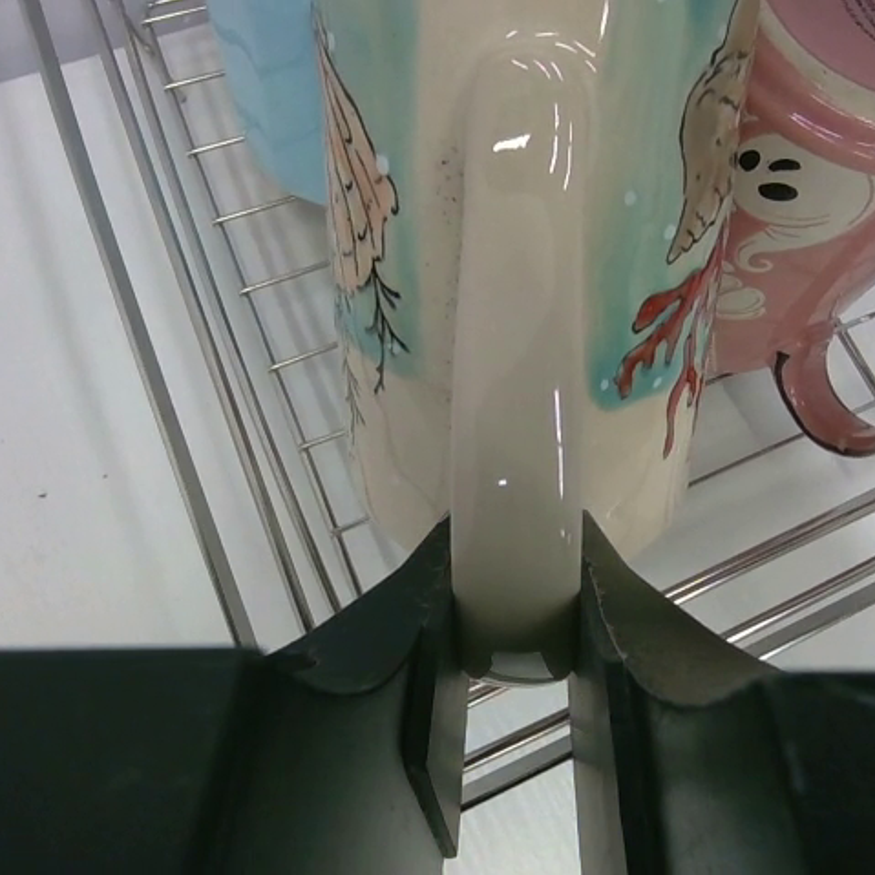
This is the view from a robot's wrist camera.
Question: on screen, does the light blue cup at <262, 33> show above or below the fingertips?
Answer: above

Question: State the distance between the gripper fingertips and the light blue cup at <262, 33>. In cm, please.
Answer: 14.8

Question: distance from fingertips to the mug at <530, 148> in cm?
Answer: 7.8

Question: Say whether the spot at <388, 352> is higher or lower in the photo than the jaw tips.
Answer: higher

